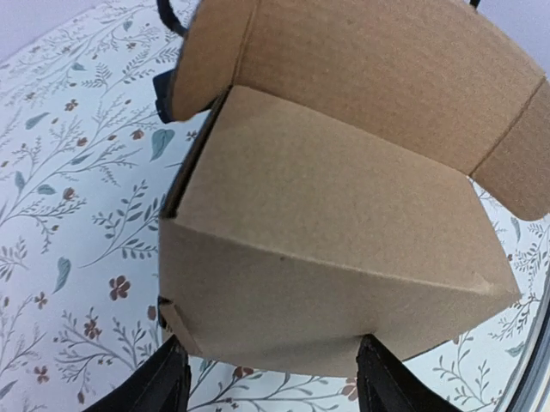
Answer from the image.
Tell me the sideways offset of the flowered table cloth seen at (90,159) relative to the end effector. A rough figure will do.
Around 16 centimeters left.
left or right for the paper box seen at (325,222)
Hmm, right.
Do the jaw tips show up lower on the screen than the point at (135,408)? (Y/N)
N.
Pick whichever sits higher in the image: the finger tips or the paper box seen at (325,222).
In the image, the paper box seen at (325,222) appears higher than the finger tips.
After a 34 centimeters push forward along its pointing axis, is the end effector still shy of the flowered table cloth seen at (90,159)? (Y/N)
N.
